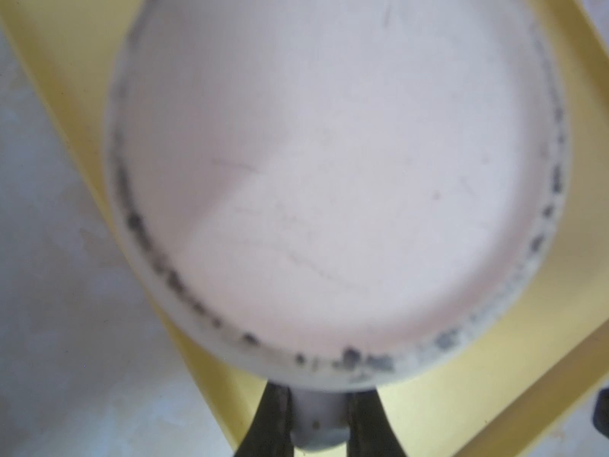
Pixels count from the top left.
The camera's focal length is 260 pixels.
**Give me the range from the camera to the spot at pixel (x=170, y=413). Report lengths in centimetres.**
12 centimetres

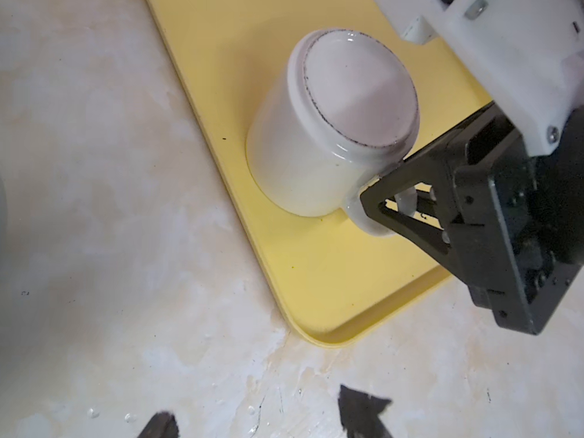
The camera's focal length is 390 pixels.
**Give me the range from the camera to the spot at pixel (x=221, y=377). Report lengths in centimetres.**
22 centimetres

